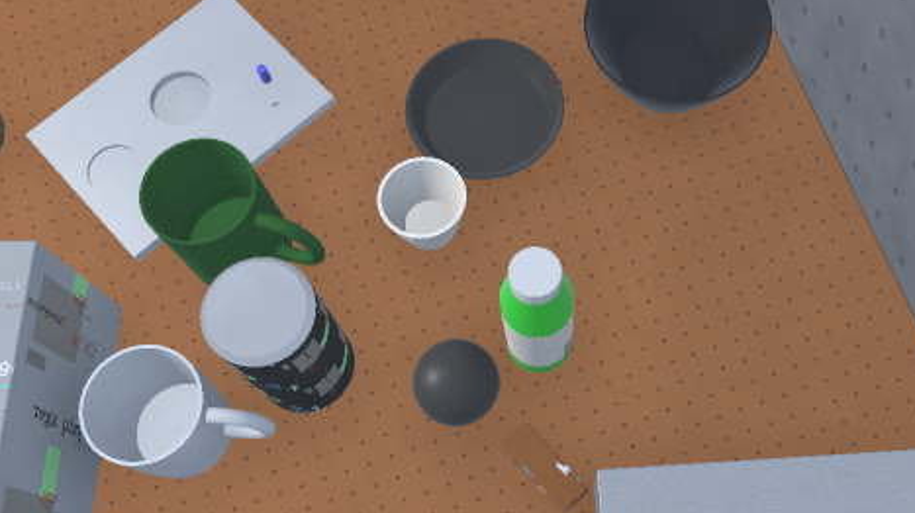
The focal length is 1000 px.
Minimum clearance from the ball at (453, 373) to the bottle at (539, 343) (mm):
14 millimetres
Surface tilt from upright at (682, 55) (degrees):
90 deg
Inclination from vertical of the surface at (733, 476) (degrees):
90 deg
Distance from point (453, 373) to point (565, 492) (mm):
106 millimetres
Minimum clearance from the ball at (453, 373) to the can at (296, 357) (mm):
45 millimetres
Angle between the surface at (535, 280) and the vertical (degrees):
90 deg
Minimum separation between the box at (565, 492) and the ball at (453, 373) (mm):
21 millimetres
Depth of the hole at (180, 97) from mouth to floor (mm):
8 millimetres
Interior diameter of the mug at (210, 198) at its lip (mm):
70 millimetres
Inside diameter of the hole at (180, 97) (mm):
46 millimetres
